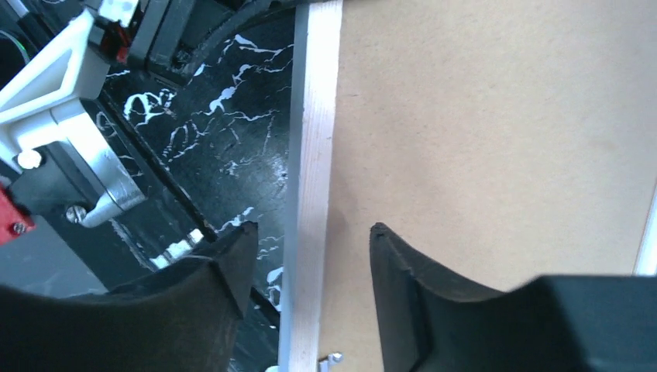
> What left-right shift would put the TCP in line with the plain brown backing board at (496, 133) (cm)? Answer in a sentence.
I'd say 10.6 centimeters to the right.
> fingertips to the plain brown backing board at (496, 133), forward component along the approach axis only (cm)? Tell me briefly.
About 6.6 centimeters.
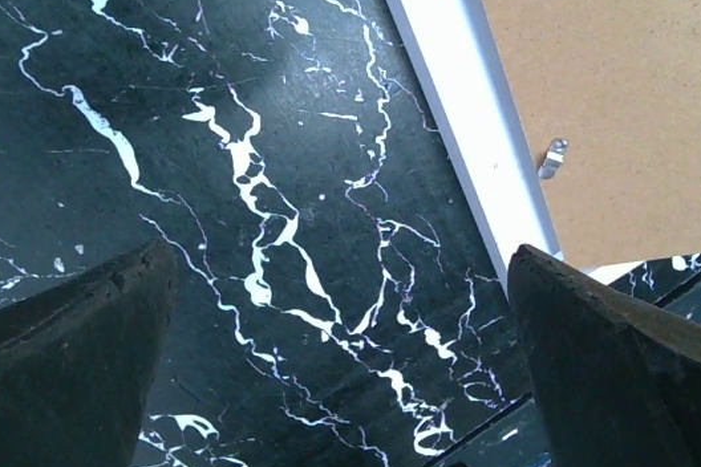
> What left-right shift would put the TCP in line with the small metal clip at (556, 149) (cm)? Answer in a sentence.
I'd say 10.1 centimeters to the right.
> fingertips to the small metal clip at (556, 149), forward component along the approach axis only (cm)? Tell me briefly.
About 10.4 centimeters.
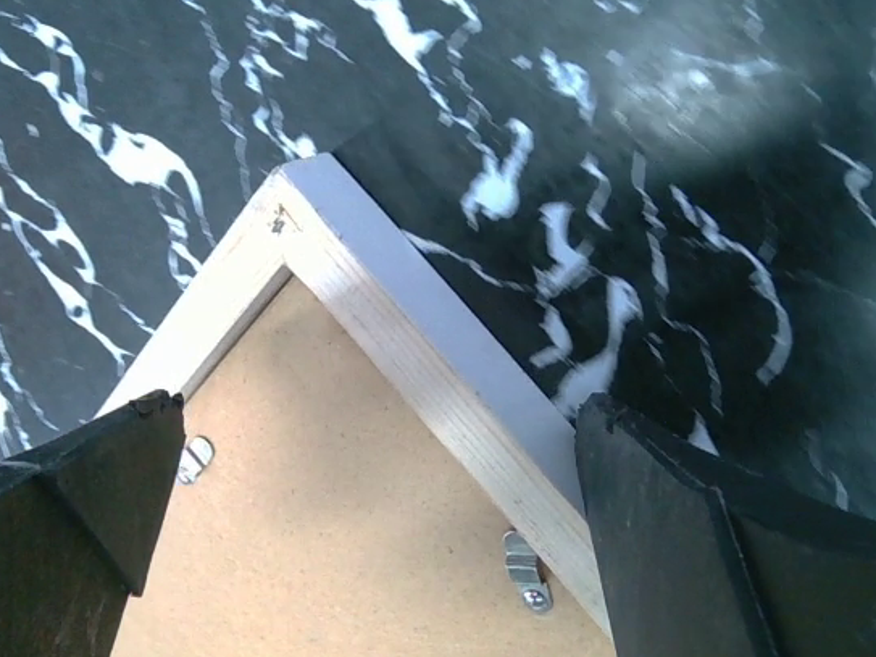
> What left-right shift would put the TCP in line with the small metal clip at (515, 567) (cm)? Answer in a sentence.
I'd say 3.3 centimeters to the right.
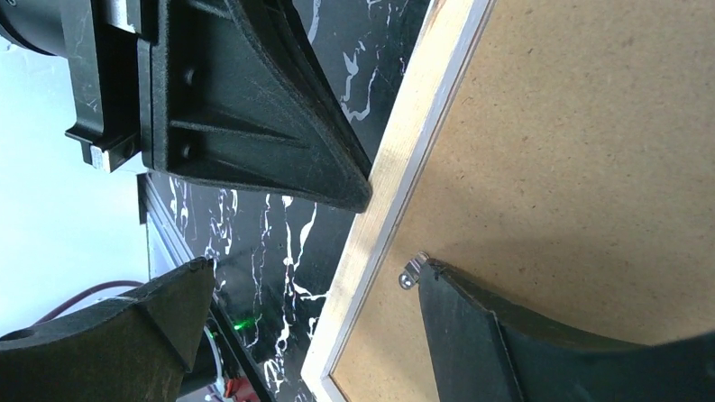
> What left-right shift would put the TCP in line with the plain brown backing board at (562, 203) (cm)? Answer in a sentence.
I'd say 7.2 centimeters to the right.
